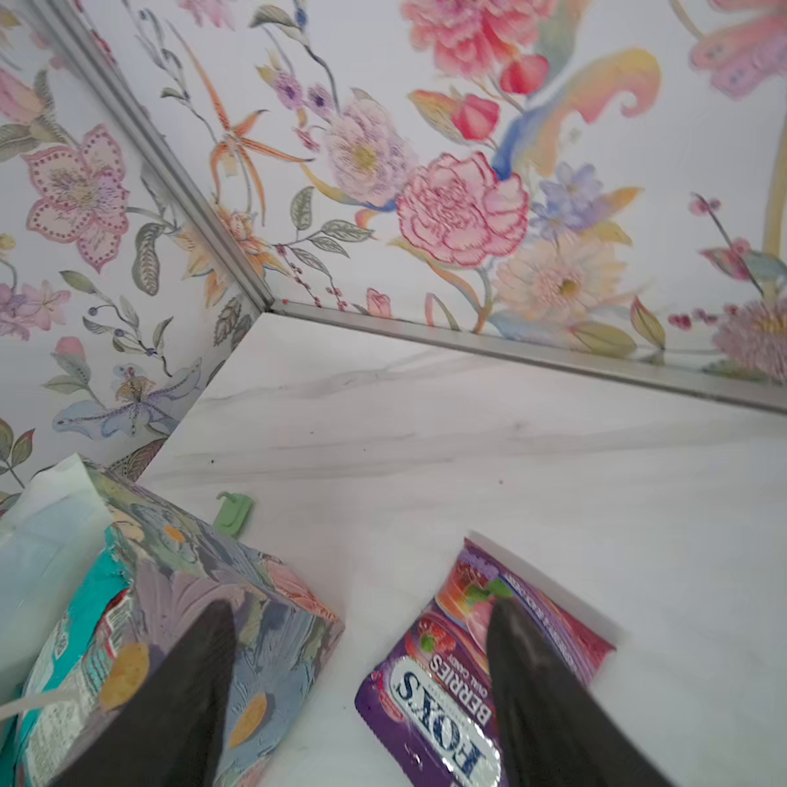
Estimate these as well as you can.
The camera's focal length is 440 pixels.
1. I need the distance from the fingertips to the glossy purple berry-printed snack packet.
319 mm.
